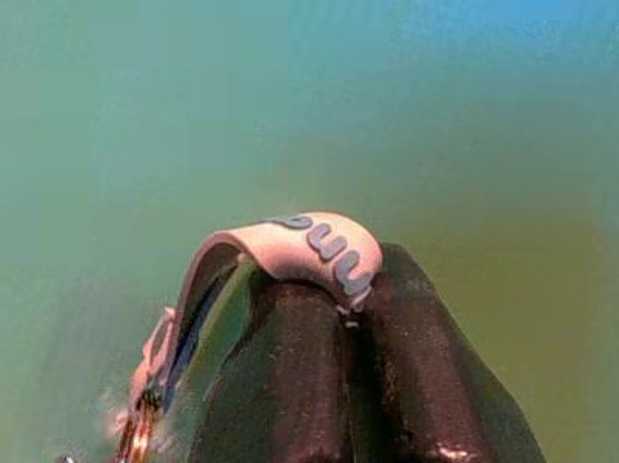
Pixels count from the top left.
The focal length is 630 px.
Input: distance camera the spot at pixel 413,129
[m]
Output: 0.106
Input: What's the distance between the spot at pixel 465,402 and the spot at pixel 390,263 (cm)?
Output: 2.6
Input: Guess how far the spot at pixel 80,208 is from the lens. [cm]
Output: 12.3
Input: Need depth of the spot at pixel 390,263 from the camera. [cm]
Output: 8.6
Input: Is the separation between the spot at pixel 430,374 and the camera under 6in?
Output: Yes.
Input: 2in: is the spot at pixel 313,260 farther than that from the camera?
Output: Yes.
